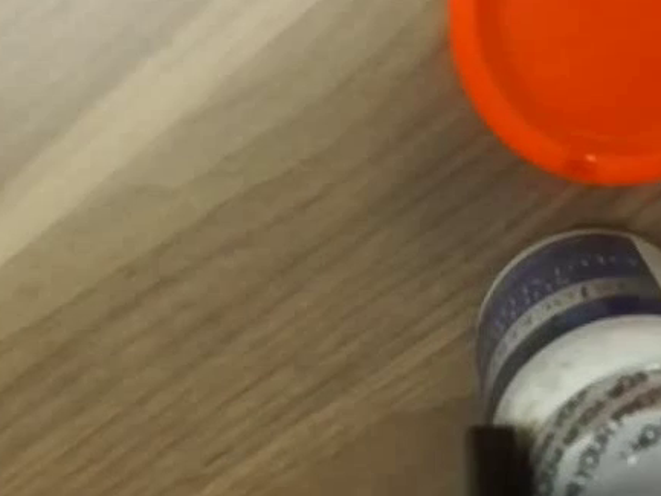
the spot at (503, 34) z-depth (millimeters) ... 164
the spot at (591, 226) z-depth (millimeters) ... 221
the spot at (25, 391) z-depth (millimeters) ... 250
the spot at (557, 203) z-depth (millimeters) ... 222
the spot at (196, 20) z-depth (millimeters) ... 223
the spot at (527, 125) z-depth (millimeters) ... 163
